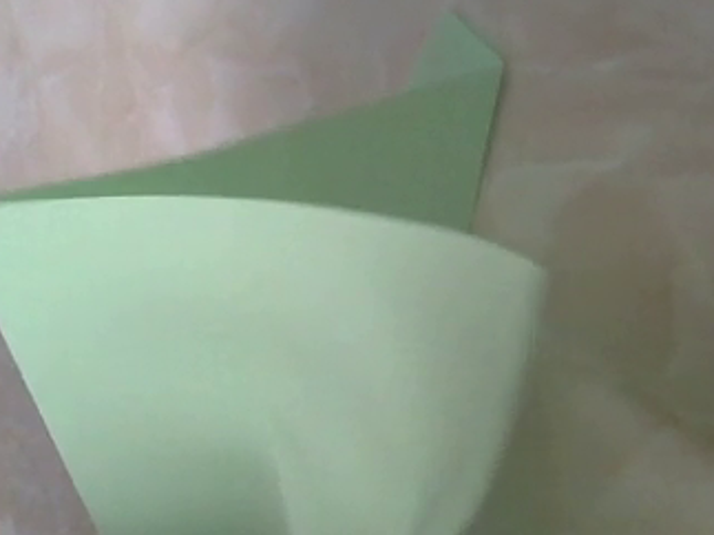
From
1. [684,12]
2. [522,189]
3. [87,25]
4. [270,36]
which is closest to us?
[684,12]

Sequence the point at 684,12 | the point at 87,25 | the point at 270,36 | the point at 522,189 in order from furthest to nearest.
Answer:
the point at 87,25, the point at 270,36, the point at 522,189, the point at 684,12

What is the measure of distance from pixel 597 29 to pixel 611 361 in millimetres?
44

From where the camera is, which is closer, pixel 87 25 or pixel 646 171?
pixel 646 171

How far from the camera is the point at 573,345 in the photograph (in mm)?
122

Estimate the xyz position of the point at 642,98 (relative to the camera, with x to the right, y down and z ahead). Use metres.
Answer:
(0.036, -0.021, 0.108)

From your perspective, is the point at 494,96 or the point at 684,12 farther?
the point at 494,96

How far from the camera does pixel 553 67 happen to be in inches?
4.60

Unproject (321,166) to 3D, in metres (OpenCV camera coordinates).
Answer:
(-0.005, -0.015, 0.134)

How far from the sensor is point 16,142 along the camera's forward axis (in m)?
0.238

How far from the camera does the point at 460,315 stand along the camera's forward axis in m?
0.132

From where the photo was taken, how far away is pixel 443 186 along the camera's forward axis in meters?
0.130

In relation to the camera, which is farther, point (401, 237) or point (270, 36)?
point (270, 36)

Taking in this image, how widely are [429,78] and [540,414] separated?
5.3 centimetres

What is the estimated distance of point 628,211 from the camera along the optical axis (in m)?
0.112

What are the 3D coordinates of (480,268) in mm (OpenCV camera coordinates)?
(19, 0, 130)

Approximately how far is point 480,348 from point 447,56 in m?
0.044

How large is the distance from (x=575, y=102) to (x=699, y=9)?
2.0 cm

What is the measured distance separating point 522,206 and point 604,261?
0.049 feet

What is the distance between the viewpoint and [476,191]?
0.129 m

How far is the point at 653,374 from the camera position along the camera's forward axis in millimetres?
114

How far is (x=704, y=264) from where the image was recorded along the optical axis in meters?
0.106

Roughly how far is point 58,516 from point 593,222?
0.695 feet
